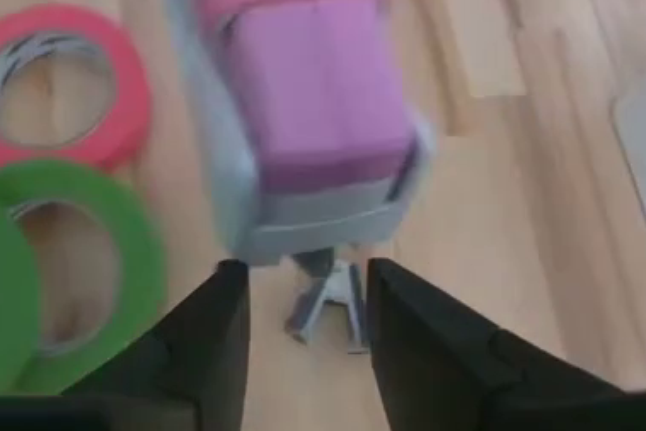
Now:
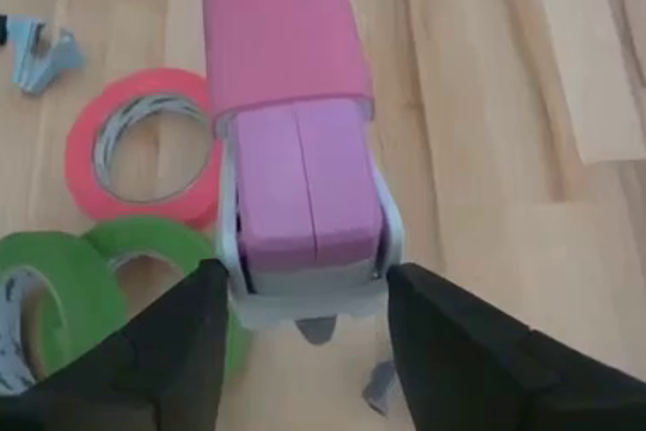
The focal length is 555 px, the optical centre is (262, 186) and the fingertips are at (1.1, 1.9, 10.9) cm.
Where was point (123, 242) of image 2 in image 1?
[26, 189]
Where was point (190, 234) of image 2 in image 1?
[102, 178]
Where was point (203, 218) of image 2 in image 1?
[113, 160]
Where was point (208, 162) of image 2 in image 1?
[113, 104]
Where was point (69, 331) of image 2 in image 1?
out of view
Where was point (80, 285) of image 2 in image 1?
out of view
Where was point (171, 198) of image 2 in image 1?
[74, 142]
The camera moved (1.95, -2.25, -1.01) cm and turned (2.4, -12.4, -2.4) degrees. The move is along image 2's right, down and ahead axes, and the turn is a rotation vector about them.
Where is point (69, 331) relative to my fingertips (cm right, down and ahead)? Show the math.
Match in image 1: out of view, so can't triangulate
Depth ≈ 27.7 cm
Right of the camera = (x - centre x) × depth / focal length = (69 - 262) × 27.7 / 555 = -9.6 cm
Down from the camera = (y - centre y) × depth / focal length = (331 - 186) × 27.7 / 555 = 7.2 cm
From the fingertips = (right, down, depth) - fingertips = (-9.6, 7.2, 27.7) - (1.1, 1.9, 10.9) = (-10.7, 5.3, 16.8) cm
Between the fingers? no
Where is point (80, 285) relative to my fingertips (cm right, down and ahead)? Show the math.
Match in image 1: out of view, so can't triangulate
Depth ≈ 28.2 cm
Right of the camera = (x - centre x) × depth / focal length = (80 - 262) × 28.2 / 555 = -9.2 cm
Down from the camera = (y - centre y) × depth / focal length = (285 - 186) × 28.2 / 555 = 5.0 cm
From the fingertips = (right, down, depth) - fingertips = (-9.2, 5.0, 28.2) - (1.1, 1.9, 10.9) = (-10.3, 3.1, 17.3) cm
Between the fingers? no
